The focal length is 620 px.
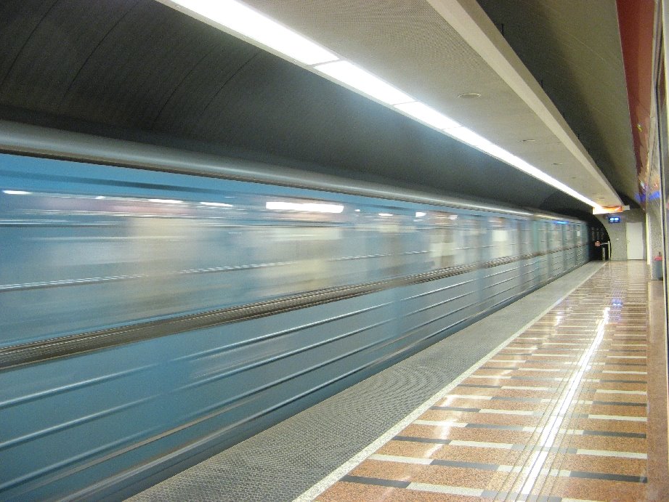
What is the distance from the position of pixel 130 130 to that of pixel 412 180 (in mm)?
6126

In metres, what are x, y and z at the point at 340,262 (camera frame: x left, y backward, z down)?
(-0.05, -5.73, 0.11)

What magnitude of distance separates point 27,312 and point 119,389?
689 mm

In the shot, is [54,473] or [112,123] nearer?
[54,473]

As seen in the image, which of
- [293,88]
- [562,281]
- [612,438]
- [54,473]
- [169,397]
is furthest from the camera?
[562,281]

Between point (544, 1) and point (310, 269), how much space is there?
2753 millimetres

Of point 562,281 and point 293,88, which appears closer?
point 293,88

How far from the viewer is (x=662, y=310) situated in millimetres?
11082

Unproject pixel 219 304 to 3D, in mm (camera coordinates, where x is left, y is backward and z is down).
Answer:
(767, -4121, 359)

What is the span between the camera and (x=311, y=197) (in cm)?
529

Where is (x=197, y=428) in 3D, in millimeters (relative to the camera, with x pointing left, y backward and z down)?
(867, -3894, 1119)

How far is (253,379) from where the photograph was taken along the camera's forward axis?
175 inches

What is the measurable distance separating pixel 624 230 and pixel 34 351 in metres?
34.3

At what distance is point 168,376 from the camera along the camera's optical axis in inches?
144

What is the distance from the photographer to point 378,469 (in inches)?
152

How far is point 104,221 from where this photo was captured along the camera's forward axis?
3.33m

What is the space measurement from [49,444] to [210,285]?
1391mm

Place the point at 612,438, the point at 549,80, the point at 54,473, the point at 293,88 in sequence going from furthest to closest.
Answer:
the point at 549,80 > the point at 293,88 > the point at 612,438 > the point at 54,473

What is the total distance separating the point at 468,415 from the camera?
5.02 m

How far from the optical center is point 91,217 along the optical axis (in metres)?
3.25

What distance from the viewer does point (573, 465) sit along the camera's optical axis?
383 centimetres

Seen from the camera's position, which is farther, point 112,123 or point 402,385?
point 402,385

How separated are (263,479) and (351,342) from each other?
7.64 feet
